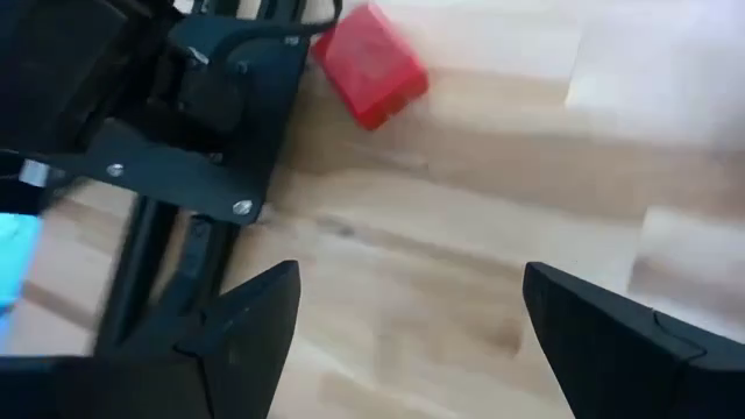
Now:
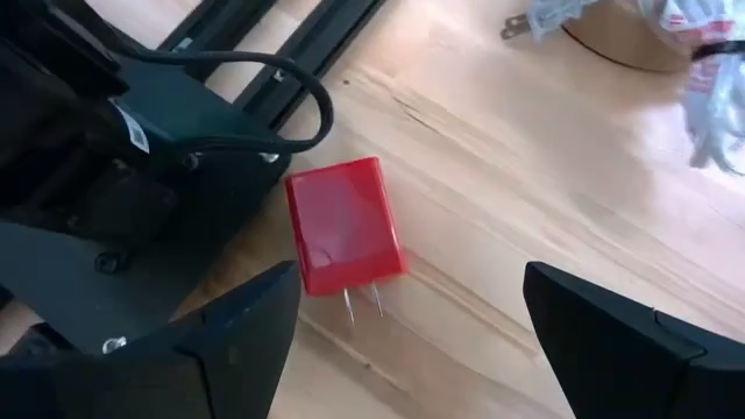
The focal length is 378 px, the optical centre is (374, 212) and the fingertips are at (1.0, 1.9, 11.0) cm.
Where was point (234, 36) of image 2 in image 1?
out of view
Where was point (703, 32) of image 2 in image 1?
out of view
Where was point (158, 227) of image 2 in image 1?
[238, 122]
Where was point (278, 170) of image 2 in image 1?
[303, 52]
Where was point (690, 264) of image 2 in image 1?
out of view
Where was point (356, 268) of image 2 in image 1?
[390, 99]
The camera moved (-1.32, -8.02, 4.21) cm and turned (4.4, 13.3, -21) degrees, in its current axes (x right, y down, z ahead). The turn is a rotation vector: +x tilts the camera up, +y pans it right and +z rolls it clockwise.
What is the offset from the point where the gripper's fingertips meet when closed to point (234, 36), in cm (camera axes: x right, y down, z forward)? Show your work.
Same point in image 1: out of view, so can't triangulate
Depth by eye ~ 20.8 cm
Right of the camera ~ -7.8 cm
Down from the camera ~ -9.8 cm
Offset = (right, down, depth) - fingertips = (-7.8, -9.8, 20.8) - (1.0, 1.9, 11.0) = (-8.8, -11.7, 9.8) cm
Between the fingers? no
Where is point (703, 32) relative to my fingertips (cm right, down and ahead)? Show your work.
Same point in image 1: out of view, so can't triangulate
Depth by eye ~ 16.8 cm
Right of the camera ~ 14.8 cm
Down from the camera ~ -8.1 cm
Offset = (right, down, depth) - fingertips = (14.8, -8.1, 16.8) - (1.0, 1.9, 11.0) = (13.8, -10.0, 5.8) cm
Between the fingers? no
